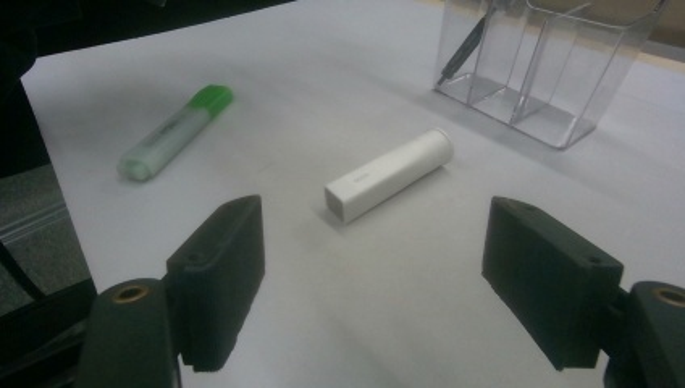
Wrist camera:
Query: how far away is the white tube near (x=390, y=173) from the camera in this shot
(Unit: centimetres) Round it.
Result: around 21 cm
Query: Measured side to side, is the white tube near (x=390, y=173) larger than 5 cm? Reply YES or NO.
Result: NO
